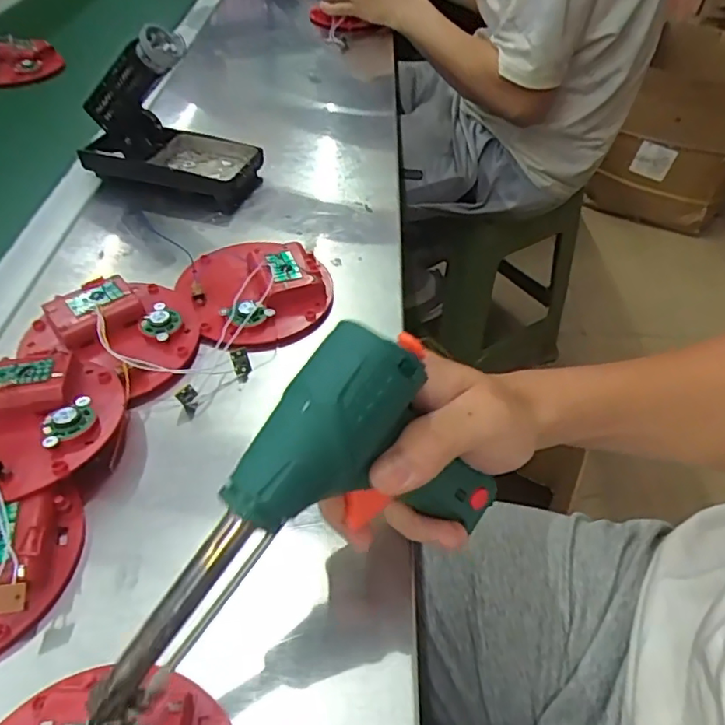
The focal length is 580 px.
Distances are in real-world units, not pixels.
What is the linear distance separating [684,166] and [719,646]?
5.960ft

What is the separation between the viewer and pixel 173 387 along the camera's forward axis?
0.388 meters

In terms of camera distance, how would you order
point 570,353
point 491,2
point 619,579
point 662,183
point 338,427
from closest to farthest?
point 338,427
point 619,579
point 491,2
point 570,353
point 662,183

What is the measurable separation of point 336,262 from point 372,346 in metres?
0.288

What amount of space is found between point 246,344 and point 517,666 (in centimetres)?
30.8

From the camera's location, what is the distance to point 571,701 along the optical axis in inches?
15.72

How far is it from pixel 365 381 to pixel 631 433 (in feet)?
0.632

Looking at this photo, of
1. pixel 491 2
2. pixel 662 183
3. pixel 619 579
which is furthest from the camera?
pixel 662 183

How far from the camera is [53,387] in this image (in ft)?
1.164

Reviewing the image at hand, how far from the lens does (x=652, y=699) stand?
350 millimetres

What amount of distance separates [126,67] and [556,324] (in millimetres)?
1124

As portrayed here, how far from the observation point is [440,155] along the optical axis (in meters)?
0.949

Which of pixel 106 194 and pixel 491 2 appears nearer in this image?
pixel 106 194

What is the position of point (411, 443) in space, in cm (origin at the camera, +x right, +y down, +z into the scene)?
(2.0, 3.3, 23.5)

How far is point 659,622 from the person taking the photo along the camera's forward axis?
1.229 feet

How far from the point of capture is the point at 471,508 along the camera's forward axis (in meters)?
0.296

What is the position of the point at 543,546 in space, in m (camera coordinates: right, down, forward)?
(0.145, 0.147, 0.461)

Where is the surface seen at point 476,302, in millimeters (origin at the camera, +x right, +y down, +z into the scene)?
(243, -127, 1227)

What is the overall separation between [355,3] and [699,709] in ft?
3.251

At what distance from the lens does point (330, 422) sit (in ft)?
0.694

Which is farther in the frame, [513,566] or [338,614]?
[513,566]

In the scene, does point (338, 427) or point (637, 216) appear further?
point (637, 216)

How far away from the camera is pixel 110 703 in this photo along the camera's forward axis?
203 mm
